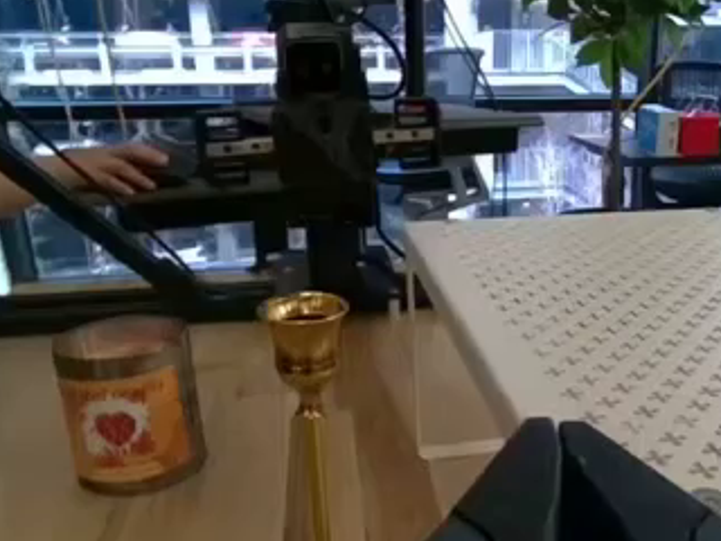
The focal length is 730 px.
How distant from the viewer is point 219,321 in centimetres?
75.1

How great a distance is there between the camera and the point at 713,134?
7.372 ft

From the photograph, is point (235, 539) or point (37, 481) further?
point (37, 481)

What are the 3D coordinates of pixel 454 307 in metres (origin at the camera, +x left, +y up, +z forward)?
(-0.037, -0.014, 0.282)

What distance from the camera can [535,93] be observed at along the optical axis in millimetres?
3500

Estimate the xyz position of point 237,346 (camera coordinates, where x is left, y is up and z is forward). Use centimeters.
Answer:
(10.6, -6.9, 68.1)

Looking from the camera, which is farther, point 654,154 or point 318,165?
point 654,154

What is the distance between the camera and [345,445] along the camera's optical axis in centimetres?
49.0

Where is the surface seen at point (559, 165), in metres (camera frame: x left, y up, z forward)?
(-0.960, 0.505, 3.438)

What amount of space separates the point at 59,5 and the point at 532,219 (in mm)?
3749

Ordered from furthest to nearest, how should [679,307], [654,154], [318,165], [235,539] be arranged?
[654,154], [318,165], [235,539], [679,307]

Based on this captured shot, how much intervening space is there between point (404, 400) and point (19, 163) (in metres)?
0.405

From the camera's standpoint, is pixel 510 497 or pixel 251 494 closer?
pixel 510 497

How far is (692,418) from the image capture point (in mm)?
180

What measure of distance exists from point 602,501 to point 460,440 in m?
0.420

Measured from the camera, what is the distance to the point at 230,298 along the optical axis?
0.748 m

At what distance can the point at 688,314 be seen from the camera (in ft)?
0.839

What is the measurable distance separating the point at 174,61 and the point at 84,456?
3552mm

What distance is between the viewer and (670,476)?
0.155m

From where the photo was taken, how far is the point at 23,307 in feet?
2.527

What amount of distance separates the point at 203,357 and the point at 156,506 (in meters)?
0.232

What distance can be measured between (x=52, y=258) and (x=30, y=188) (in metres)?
3.332

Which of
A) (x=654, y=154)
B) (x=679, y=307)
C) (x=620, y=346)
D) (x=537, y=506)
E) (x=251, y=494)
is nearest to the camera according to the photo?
(x=537, y=506)
